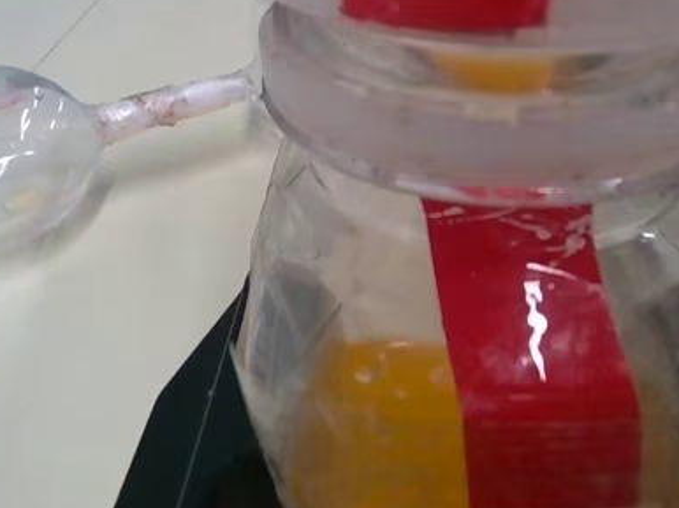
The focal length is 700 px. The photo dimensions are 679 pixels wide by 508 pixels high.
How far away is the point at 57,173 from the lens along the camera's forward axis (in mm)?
276

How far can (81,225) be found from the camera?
0.290m

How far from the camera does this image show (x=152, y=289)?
0.851ft

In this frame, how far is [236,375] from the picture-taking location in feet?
0.235

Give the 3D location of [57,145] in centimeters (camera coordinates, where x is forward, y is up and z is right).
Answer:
(27.0, 4.1, -10.5)

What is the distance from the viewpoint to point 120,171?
31.8 centimetres

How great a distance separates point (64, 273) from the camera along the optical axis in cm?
26.9

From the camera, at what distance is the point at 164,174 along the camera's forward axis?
0.312 metres

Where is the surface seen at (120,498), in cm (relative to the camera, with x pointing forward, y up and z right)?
(6.4, -2.1, -1.8)

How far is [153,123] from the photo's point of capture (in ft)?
0.956

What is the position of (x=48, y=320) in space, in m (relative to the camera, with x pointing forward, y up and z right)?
(0.252, -0.022, -0.099)

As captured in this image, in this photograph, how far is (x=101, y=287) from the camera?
0.262 metres
